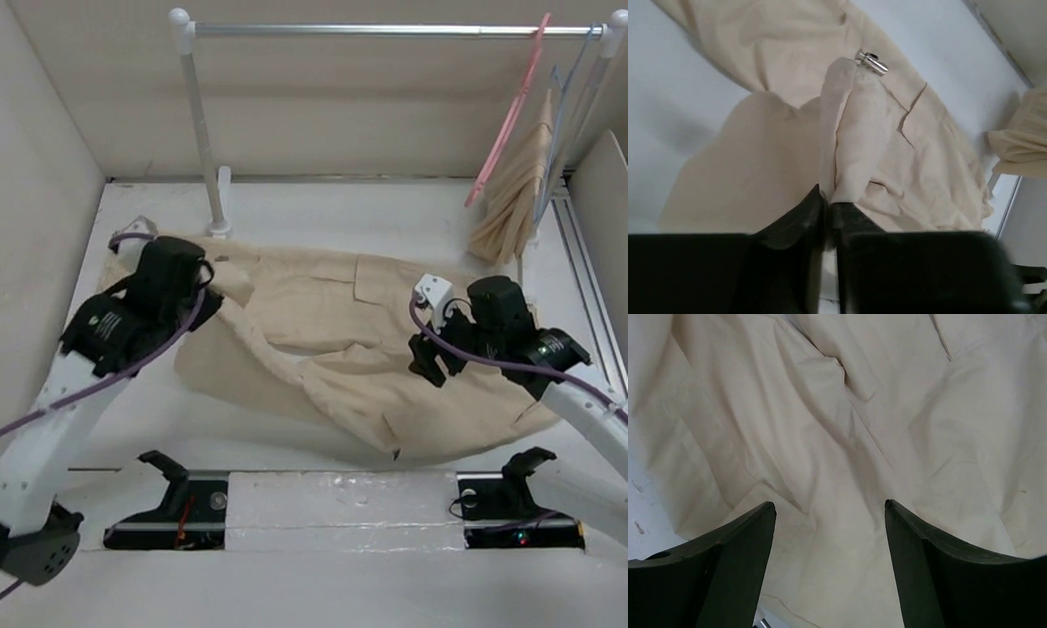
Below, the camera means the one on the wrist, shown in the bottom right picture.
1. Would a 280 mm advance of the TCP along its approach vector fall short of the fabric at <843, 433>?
no
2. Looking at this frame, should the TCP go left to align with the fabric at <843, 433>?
no
